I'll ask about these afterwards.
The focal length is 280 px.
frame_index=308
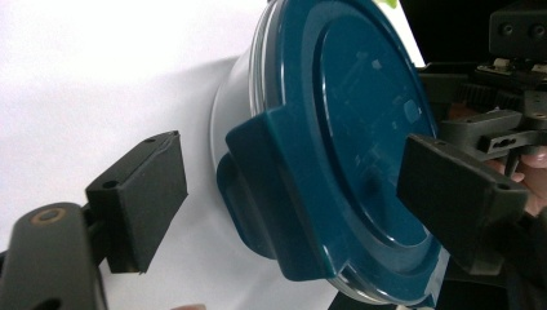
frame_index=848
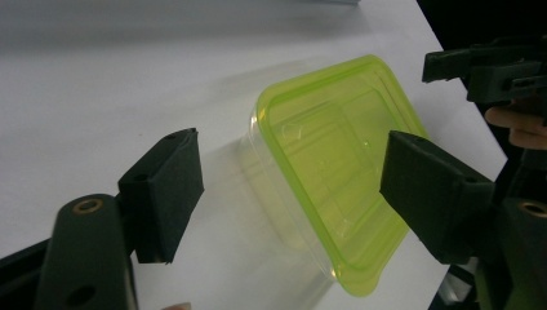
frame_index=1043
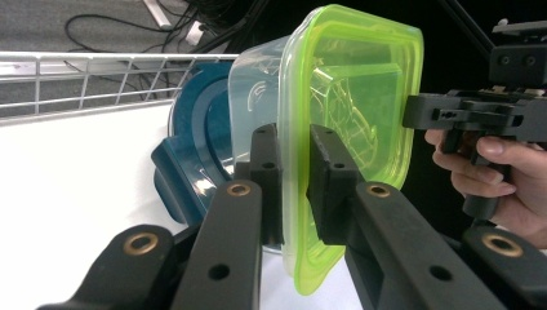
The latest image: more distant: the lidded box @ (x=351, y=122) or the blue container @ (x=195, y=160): The lidded box.
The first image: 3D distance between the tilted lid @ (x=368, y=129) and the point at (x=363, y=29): 0.048 m.
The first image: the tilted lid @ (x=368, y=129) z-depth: 0.117 m.
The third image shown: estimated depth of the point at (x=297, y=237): 0.111 m.
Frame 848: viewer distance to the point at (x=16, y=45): 0.129 m.
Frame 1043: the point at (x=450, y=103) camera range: 0.196 m.
